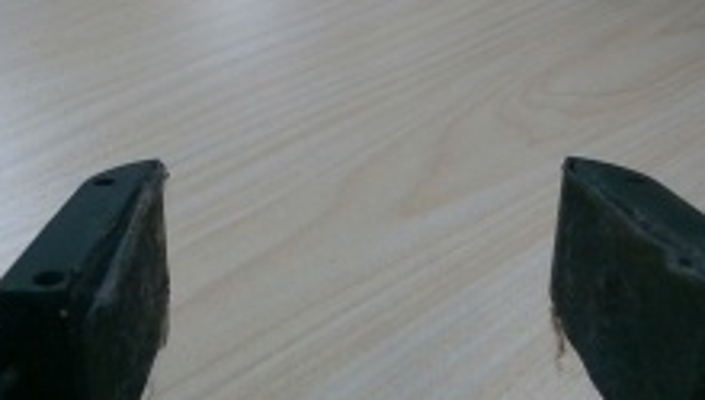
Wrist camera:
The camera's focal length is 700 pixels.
What distance separates the surface at (72,164) from the camera, in meters? Answer: 0.219 metres
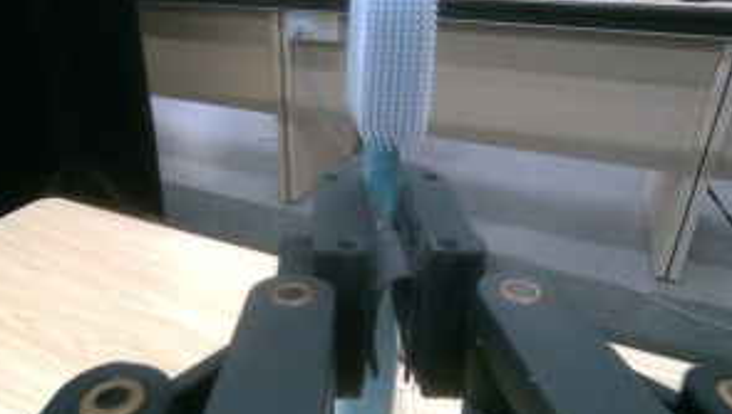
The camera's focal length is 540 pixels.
What distance separates the toothbrush located at (393,48) from the camera, in meters? Answer: 0.086 metres
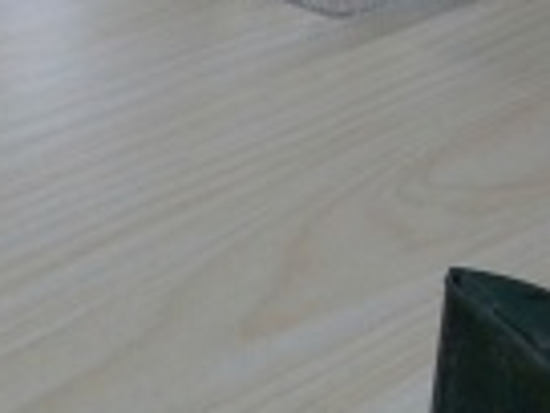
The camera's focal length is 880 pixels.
What distance separates the surface at (479,70) from the camera, in meters? Answer: 0.330 metres
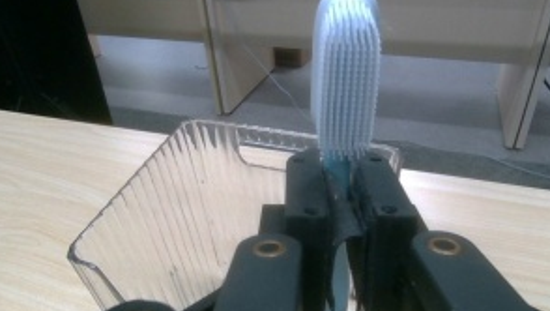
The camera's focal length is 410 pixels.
What distance separates the light blue toothbrush located at (347,83) from the camera, in meters? Answer: 0.086 metres
